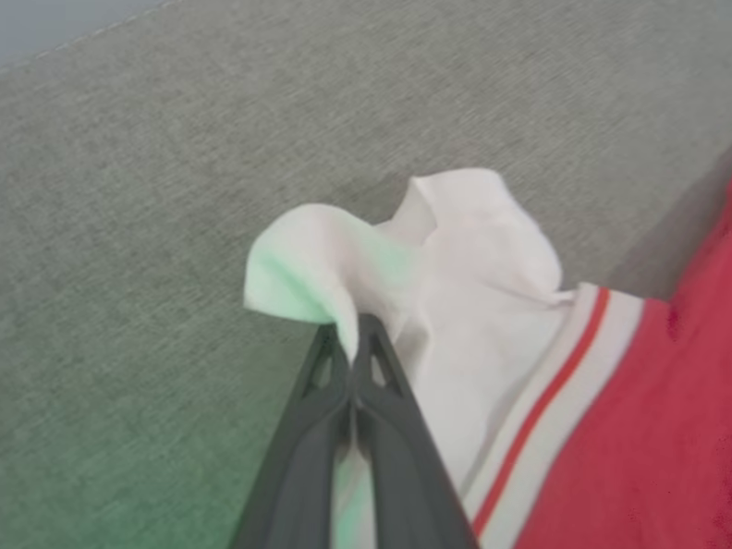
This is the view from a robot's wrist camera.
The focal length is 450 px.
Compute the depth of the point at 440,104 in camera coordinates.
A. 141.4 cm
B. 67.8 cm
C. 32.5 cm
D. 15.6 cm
D.
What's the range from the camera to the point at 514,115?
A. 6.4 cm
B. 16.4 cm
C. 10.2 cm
B.
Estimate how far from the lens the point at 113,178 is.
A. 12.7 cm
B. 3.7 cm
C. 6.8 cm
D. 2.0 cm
A.
